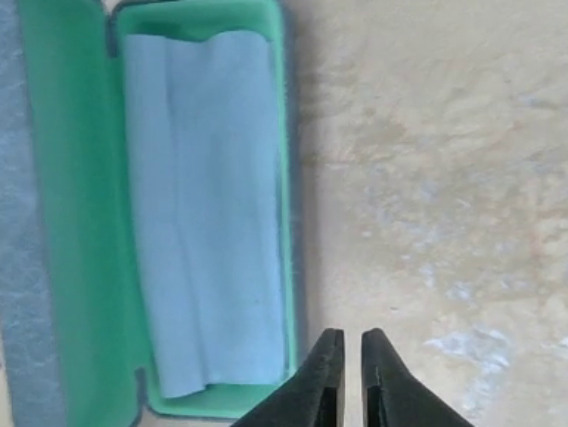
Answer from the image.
(1) Width across the light-blue cloth, please.
A: 15 millimetres B: 54 millimetres C: 23 millimetres D: 35 millimetres
Solution: B
(2) how long the light-blue cloth is?
A: 240 millimetres B: 433 millimetres C: 133 millimetres
Solution: C
(3) Looking at this photo, what's the depth of the light-blue cloth?
A: 468 millimetres B: 218 millimetres
Solution: B
